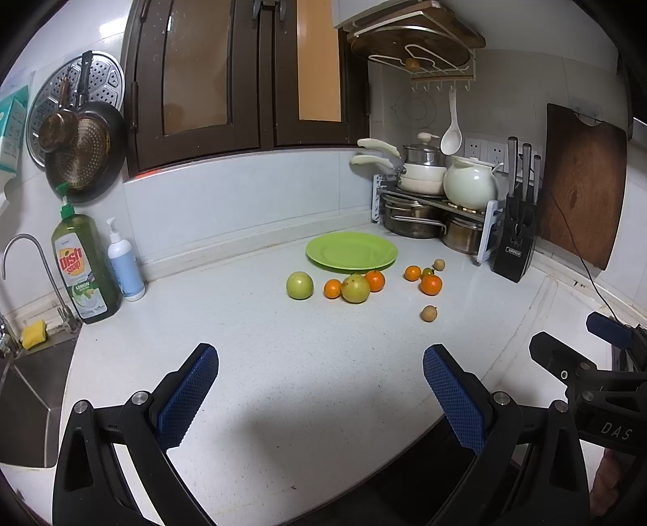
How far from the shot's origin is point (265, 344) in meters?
0.349

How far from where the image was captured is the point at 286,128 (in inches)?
24.68

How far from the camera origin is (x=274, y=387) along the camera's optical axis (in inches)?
11.06

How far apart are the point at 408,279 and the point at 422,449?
0.345 meters

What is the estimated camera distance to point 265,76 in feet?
1.706

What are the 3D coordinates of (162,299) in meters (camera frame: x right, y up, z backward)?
(-0.335, -0.053, -0.448)

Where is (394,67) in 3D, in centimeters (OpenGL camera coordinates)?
(25.1, 69.9, -59.7)

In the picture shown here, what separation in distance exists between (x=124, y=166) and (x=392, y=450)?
0.725 meters

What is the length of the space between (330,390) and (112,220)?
1.678 feet

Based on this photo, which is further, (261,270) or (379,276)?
(261,270)

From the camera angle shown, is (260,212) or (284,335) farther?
(260,212)

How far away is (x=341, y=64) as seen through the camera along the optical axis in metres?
0.619

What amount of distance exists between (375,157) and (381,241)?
0.873 ft

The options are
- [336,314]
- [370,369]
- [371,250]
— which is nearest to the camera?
[370,369]

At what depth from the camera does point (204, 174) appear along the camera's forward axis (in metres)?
0.511

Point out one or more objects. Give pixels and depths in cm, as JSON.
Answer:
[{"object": "white speckled stone countertop", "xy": [324, 384], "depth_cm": 28.5}, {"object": "round lime-green plate", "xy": [352, 252], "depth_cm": 61.8}]

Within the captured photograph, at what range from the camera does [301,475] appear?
0.181 meters

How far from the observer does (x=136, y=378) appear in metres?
0.267
